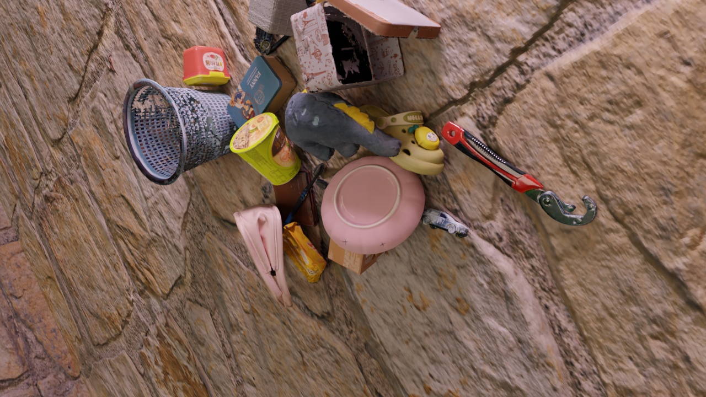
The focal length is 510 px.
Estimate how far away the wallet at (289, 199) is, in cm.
110.7
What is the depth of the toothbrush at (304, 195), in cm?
106.8
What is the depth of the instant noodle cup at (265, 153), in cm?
104.4
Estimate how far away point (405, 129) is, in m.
0.821
